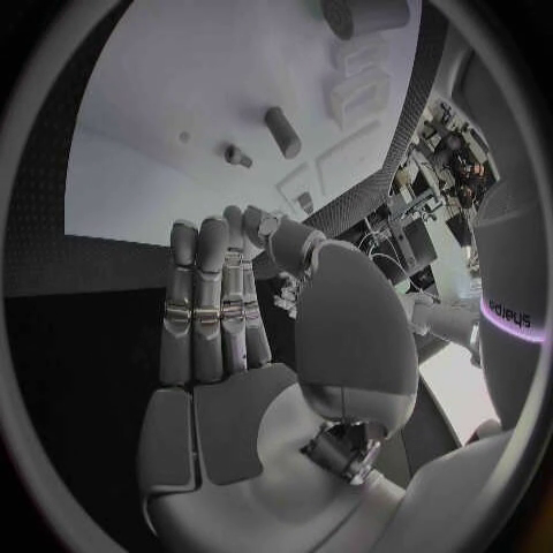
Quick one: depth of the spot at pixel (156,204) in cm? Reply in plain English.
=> The spot at pixel (156,204) appears at a camera distance of 12.9 centimeters.
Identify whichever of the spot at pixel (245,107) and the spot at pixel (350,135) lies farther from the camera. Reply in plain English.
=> Measured from the camera, the farther of the spot at pixel (245,107) and the spot at pixel (350,135) is the spot at pixel (350,135).
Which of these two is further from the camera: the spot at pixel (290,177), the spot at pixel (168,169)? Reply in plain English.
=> Of the spot at pixel (290,177) and the spot at pixel (168,169), the one farther from the camera is the spot at pixel (290,177).
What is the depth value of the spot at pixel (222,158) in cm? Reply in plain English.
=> The spot at pixel (222,158) lies at roughly 12.7 centimeters from the camera.
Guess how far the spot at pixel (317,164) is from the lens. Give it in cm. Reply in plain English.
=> From the lens, the spot at pixel (317,164) is about 19.9 centimeters away.
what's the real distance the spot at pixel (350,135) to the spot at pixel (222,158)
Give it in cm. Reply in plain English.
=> The actual distance between the spot at pixel (350,135) and the spot at pixel (222,158) is close to 17.3 centimeters.
